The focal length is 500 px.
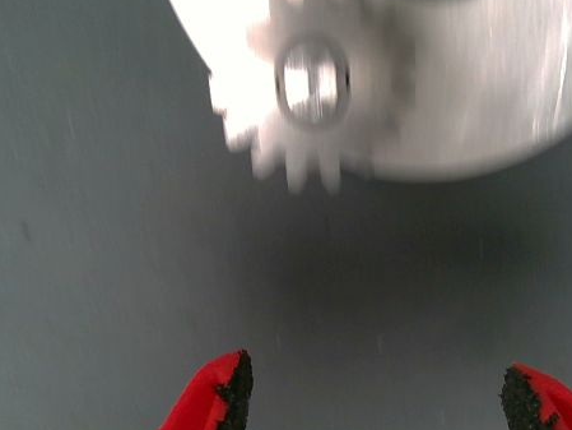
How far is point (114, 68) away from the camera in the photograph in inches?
5.18

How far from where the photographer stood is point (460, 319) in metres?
0.153

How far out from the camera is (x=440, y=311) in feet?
0.498

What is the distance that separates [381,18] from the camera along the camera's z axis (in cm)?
11.9

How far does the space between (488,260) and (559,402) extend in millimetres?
77

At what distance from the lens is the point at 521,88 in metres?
0.124

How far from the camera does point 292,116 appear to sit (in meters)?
0.127

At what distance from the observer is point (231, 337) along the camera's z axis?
155 millimetres

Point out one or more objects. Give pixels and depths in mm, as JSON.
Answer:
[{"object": "silver carrier pin", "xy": [310, 78], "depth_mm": 123}]

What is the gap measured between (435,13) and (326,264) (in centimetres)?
7.3

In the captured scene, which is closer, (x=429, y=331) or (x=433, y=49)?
(x=433, y=49)

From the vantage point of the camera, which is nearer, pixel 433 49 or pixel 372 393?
pixel 433 49

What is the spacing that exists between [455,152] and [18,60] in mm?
113

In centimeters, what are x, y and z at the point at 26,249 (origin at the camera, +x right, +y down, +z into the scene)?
(-7.4, 1.0, 14.7)

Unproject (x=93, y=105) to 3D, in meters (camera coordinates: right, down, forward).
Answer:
(-0.049, -0.028, 0.135)

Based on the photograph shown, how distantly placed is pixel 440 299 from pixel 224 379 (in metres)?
0.092

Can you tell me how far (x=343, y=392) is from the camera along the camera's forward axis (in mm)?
161

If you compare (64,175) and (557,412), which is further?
(64,175)
